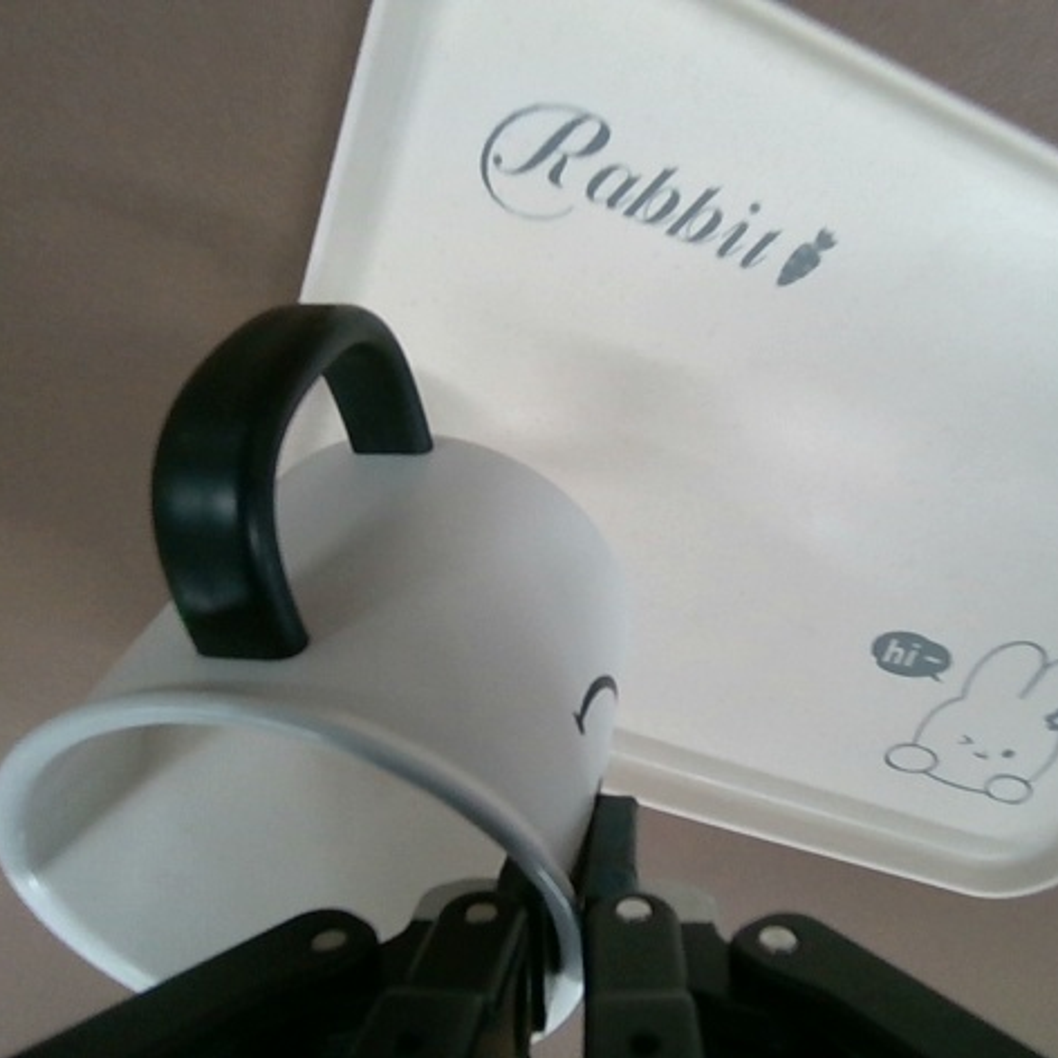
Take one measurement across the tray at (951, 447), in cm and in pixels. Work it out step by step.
Real span ≈ 21.9 cm
Opposite edges: (610, 773), (960, 102)
Span in the image = √((960 − 610)² + (773 − 102)²) = 757 px
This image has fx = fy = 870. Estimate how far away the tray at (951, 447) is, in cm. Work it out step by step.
Depth = focal length × real span / span in the image = 870 × 21.9 / 757 = 25.2 cm
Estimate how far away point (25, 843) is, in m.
0.134
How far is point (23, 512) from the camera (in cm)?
24.6
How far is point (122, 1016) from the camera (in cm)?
9.8
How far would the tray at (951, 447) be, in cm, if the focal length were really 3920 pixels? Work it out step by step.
Depth = focal length × real span / span in the image = 3920 × 21.9 / 757 = 113.4 cm
